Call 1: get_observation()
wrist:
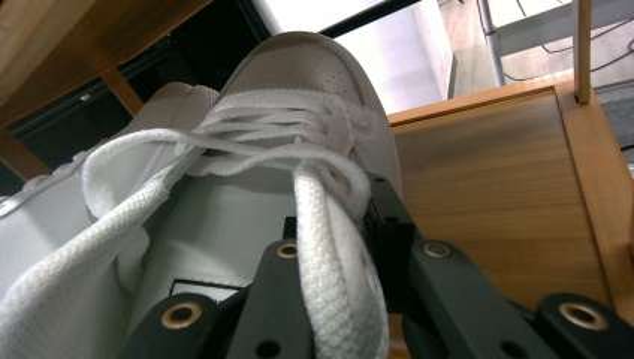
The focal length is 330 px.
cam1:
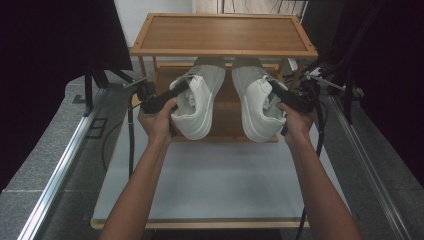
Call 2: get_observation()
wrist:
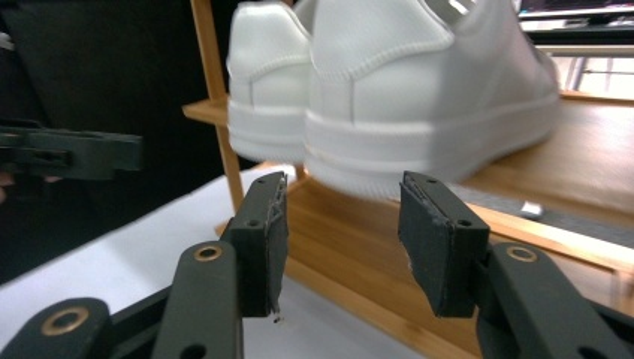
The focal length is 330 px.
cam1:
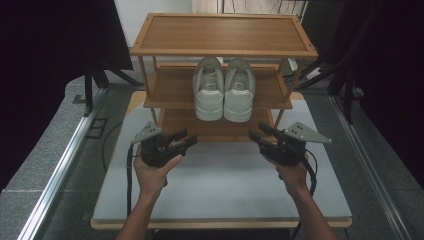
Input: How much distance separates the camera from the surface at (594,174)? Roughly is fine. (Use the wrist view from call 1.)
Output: 17 centimetres
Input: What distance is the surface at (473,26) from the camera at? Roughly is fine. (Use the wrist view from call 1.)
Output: 276 centimetres
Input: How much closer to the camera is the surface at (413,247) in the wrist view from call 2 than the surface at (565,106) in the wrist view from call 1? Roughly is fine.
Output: 13 centimetres
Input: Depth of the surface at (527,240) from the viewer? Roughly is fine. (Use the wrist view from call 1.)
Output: 16 centimetres
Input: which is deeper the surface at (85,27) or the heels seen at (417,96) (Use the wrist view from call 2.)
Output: The surface at (85,27)
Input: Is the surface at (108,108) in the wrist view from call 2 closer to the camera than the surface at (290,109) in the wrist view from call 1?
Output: No
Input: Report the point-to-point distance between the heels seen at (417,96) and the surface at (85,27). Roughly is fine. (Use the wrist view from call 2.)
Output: 119 centimetres
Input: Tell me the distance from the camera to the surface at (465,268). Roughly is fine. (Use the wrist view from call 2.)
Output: 7 centimetres
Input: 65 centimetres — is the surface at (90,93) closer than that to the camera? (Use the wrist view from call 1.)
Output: No
